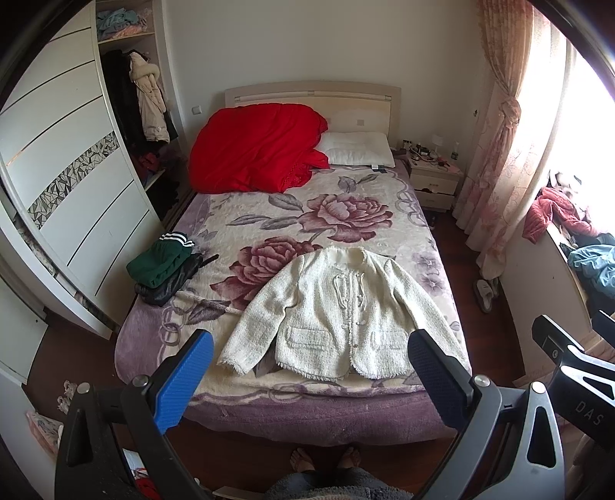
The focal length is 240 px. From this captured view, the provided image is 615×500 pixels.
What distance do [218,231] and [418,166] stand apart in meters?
1.28

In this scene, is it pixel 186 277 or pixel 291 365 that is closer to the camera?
pixel 291 365

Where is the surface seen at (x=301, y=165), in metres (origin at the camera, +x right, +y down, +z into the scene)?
(-0.026, -0.503, 1.214)

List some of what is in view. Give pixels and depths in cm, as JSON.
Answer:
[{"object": "bed", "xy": [315, 414], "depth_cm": 51.5}, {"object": "folded green garment", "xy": [160, 260], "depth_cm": 76.6}, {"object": "floral blanket", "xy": [334, 215], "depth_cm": 103.2}, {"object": "white pillow", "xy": [358, 150], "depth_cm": 133.1}, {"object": "cream tweed jacket", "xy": [342, 319], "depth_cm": 67.8}, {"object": "red quilt", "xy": [258, 150], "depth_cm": 111.7}]

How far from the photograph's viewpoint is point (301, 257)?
0.82m

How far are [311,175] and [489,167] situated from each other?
1.06 meters

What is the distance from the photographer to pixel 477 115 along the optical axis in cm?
114.8

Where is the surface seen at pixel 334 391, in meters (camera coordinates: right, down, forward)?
(0.073, 0.341, 0.536)

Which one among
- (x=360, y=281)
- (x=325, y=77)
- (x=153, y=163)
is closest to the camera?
(x=360, y=281)

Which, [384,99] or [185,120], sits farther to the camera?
[185,120]

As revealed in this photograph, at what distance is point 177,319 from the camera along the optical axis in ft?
2.32

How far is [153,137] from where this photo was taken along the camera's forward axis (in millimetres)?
1223

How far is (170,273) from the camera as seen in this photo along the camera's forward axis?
0.76 meters

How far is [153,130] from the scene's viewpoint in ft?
3.90

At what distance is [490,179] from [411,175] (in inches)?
21.83

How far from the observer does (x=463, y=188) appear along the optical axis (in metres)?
1.37

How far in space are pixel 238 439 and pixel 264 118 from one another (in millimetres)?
1568

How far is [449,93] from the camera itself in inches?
43.79
